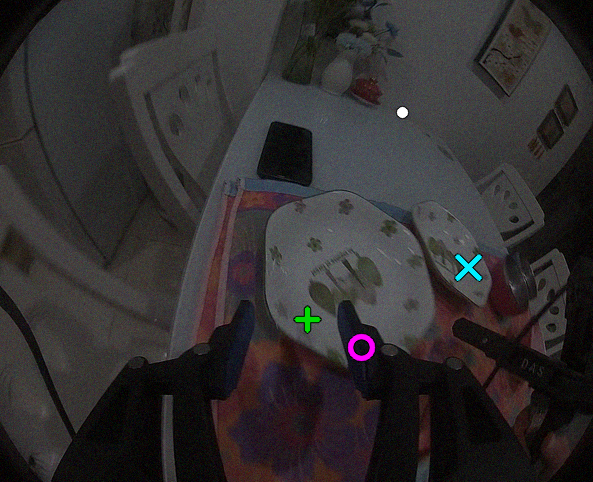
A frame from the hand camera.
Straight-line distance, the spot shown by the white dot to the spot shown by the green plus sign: 90.9 cm.
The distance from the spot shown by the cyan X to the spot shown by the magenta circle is 36.0 cm.
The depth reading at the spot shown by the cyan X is 31.0 cm.
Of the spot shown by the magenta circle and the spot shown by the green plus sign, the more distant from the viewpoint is the spot shown by the green plus sign.
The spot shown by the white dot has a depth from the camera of 72.4 cm.
